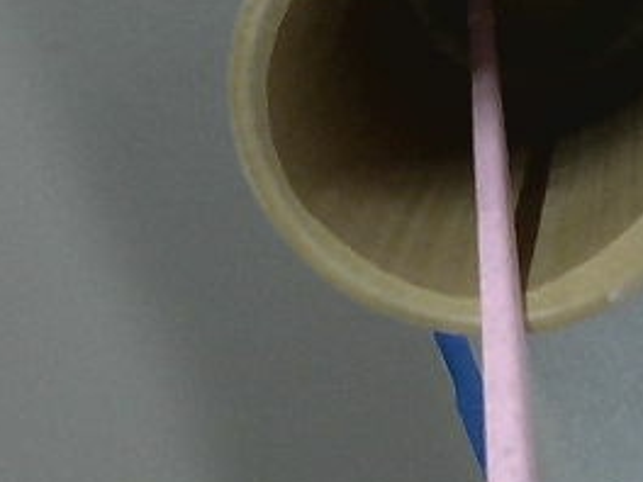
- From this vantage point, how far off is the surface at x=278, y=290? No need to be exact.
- 33 cm
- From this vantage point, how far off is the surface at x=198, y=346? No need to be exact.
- 35 cm
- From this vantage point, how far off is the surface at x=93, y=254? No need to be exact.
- 35 cm
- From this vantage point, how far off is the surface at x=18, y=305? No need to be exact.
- 36 cm
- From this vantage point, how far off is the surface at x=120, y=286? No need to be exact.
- 35 cm
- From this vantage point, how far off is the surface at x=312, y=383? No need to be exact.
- 34 cm
